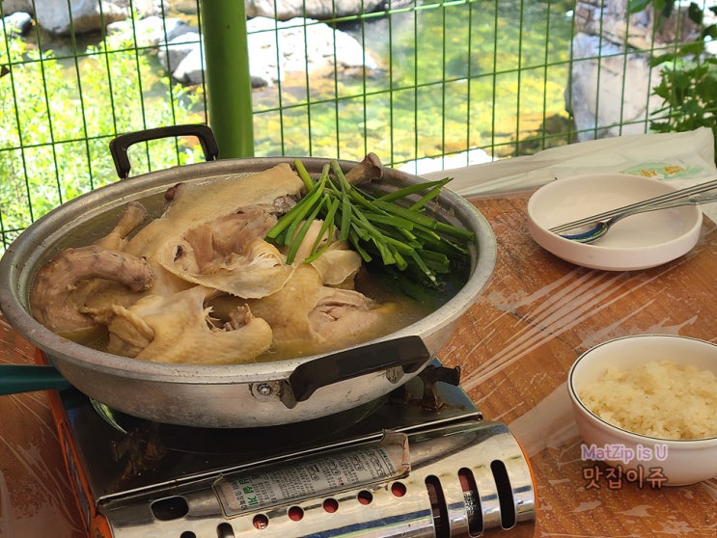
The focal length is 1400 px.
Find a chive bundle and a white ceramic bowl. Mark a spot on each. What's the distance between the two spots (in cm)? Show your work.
Chive bundle: pixel (372, 225), depth ≈ 100.4 cm
White ceramic bowl: pixel (624, 235), depth ≈ 128.9 cm
Offset across the image ≈ 23.4 cm
Depth offset = 128.9 - 100.4 = 28.5 cm
Straight-line distance = √(offset across the image² + depth offset²) = √(23.4² + 28.5²) = 36.9 cm
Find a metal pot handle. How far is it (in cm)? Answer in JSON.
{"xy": [356, 366], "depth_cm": 81.0}
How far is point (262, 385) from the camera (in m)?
0.825
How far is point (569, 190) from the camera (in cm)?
134.5
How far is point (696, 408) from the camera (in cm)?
99.5
